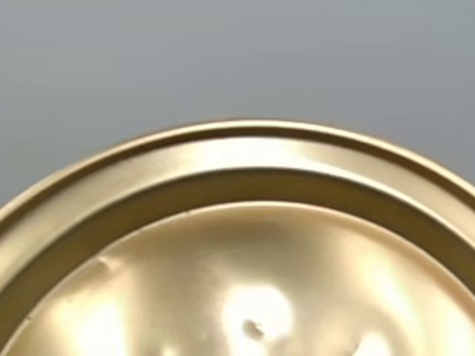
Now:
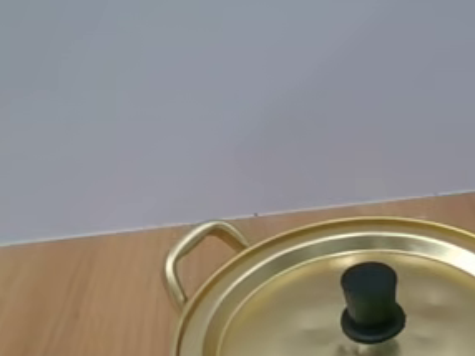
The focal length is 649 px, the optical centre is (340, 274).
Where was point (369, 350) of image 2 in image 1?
out of view
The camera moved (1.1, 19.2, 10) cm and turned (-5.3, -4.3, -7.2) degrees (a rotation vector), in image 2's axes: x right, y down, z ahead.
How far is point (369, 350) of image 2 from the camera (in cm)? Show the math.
Same point in image 1: out of view, so can't triangulate
Depth by eye ~ 26.3 cm
